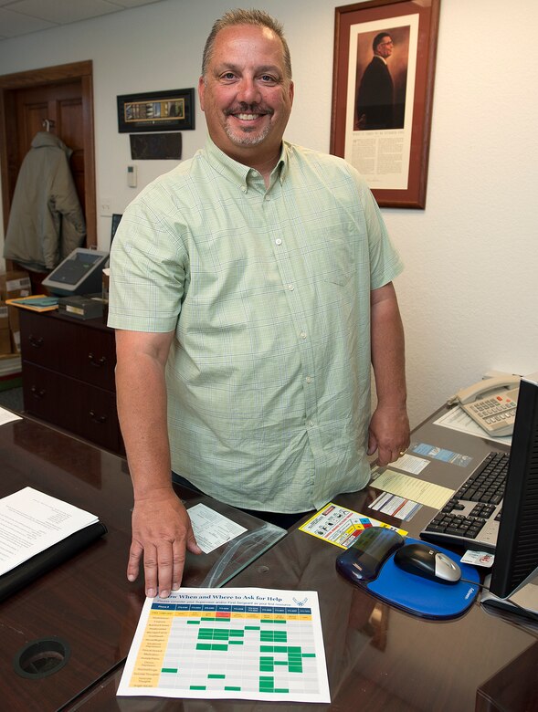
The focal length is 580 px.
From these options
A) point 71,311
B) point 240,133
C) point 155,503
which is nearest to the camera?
point 155,503

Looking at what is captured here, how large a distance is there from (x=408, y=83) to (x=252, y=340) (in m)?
1.66

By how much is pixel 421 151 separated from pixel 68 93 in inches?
112

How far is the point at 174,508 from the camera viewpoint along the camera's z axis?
1.07 meters

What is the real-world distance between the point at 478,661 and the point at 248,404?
64 centimetres

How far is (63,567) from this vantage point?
41.0 inches

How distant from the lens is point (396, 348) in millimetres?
1509

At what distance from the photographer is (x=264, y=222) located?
1306 mm

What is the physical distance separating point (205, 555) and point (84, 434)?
2.33 m

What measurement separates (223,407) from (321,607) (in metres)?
0.48

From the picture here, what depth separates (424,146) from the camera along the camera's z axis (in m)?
2.36

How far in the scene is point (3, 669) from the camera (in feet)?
2.68

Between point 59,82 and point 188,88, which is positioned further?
point 59,82

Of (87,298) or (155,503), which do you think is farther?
(87,298)

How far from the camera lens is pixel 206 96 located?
1329 mm

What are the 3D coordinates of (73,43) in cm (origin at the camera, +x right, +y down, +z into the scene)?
(-126, -201, 374)

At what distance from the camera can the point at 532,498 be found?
0.78 meters

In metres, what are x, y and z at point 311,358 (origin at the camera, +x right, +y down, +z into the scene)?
(0.09, 0.01, 1.27)

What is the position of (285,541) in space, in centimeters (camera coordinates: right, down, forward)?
(3, 36, 112)

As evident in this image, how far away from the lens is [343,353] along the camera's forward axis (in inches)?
52.2

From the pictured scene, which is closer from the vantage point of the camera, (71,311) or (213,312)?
(213,312)

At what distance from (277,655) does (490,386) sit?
1.52 meters

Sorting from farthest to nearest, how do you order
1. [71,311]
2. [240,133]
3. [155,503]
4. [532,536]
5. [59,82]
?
1. [59,82]
2. [71,311]
3. [240,133]
4. [155,503]
5. [532,536]
